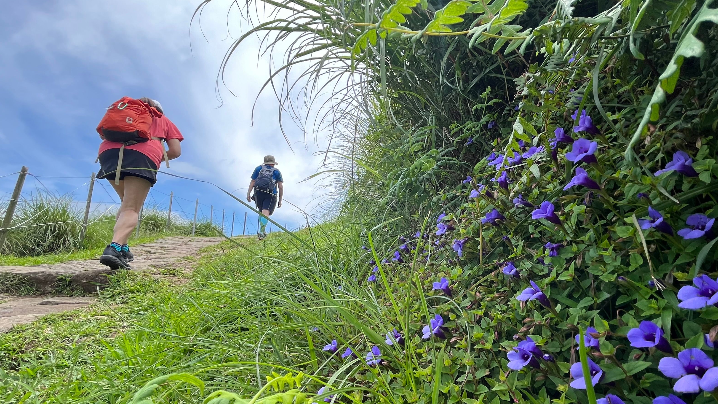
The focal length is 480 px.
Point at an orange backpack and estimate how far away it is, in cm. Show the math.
Pixel: (126, 121)
Opposite edges: (96, 130), (160, 115)
Span in the image = sqrt((160 - 96)^2 + (130 - 115)^2) = 66 px
Actual span: about 31.4 cm
Depth = focal length * actual span / span in the image = 480 * 31.4 / 66 = 228.4 cm
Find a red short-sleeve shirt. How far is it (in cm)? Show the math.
Pixel: (150, 144)
Opposite edges: (99, 153), (181, 131)
Span in the image = sqrt((181 - 99)^2 + (153 - 131)^2) = 85 px
Actual span: about 43.4 cm
Depth = focal length * actual span / span in the image = 480 * 43.4 / 85 = 245.1 cm
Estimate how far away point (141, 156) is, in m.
2.305
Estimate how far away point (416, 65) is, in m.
1.329
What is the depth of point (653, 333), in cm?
69.8
